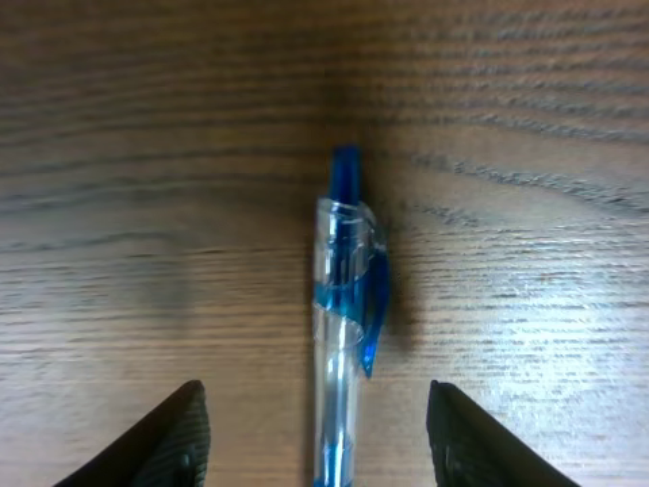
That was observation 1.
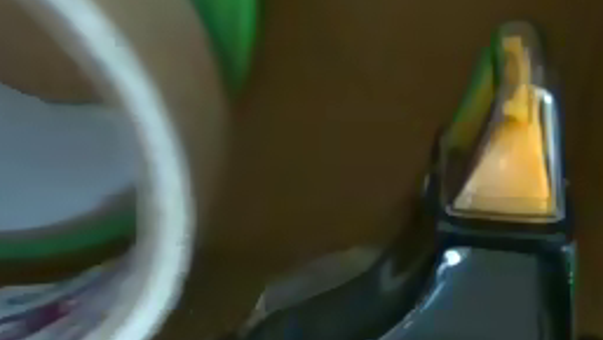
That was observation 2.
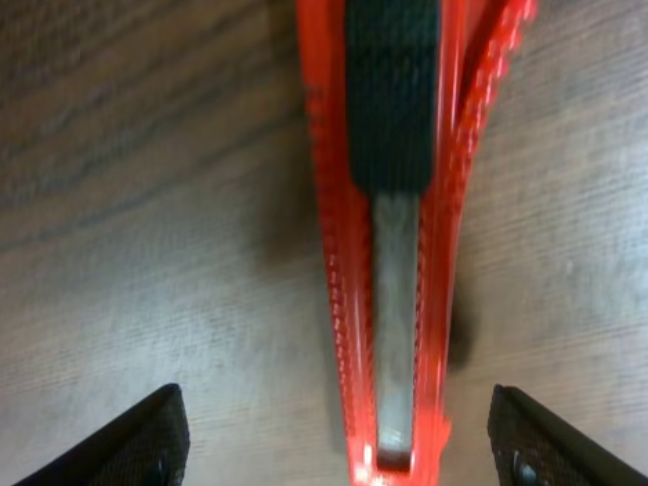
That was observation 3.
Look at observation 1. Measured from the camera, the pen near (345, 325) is 100 mm away.
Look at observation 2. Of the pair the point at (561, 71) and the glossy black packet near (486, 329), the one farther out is the point at (561, 71).
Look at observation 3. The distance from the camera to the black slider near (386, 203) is 80 mm.
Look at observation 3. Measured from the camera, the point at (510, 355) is 102 mm away.
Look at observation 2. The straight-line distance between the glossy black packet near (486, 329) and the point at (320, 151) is 115 mm.
